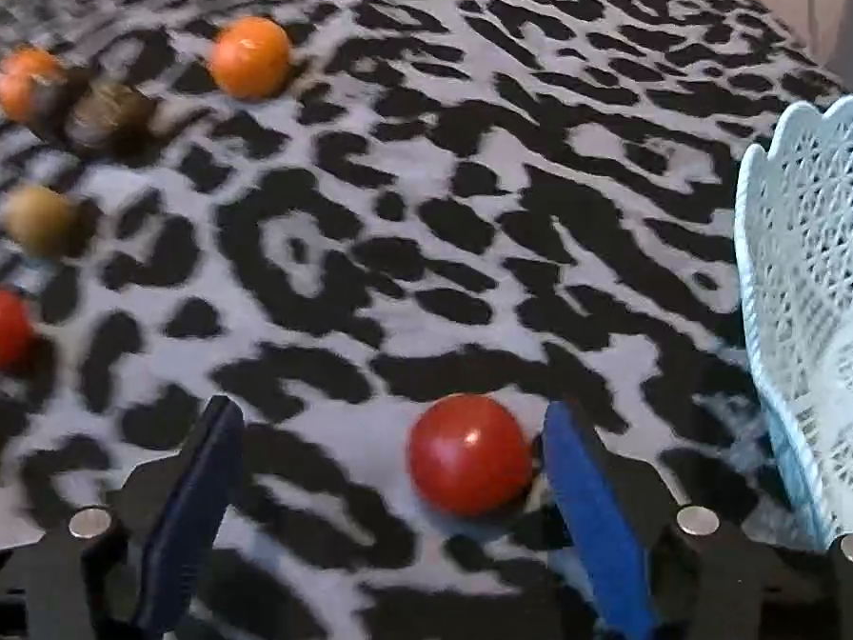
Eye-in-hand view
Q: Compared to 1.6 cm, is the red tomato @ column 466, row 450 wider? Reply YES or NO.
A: YES
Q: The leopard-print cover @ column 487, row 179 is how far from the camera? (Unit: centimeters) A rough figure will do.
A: 21
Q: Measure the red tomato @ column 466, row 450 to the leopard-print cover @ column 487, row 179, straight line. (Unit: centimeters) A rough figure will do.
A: 12
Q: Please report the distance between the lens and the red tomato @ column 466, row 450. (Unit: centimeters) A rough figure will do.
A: 12
